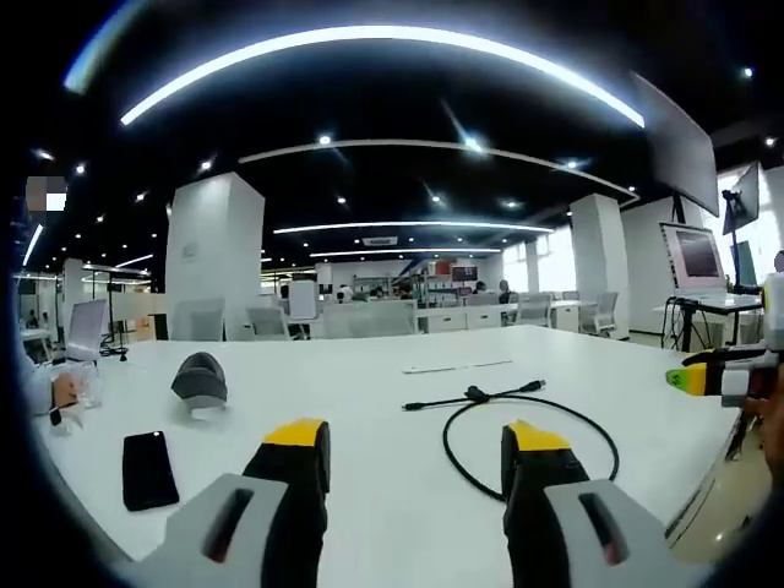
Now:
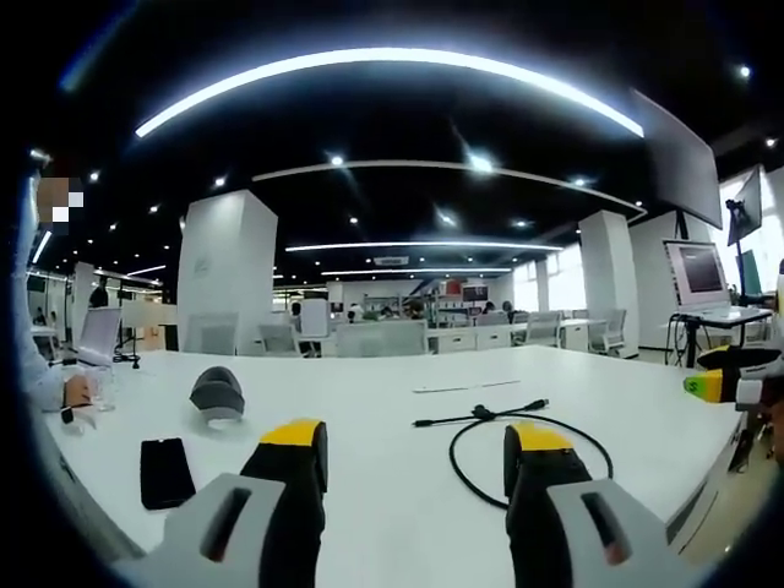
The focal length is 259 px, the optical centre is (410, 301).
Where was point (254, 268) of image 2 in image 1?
[241, 252]
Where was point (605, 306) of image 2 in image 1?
[596, 289]
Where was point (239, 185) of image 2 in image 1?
[226, 168]
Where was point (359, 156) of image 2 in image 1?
[348, 135]
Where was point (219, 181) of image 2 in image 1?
[206, 165]
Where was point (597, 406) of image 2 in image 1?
[594, 388]
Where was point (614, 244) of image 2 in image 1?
[605, 227]
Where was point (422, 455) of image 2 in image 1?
[414, 438]
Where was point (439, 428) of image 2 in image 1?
[431, 410]
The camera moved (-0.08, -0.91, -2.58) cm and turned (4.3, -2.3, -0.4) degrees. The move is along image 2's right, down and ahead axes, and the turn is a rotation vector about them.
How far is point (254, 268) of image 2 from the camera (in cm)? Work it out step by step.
Match in image 1: (241, 252)
Lens distortion: too large to triangulate
Estimated depth ≈ 290.1 cm
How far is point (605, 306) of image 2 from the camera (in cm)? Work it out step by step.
Match in image 1: (596, 289)
Lens distortion: too large to triangulate
Estimated depth ≈ 355.8 cm
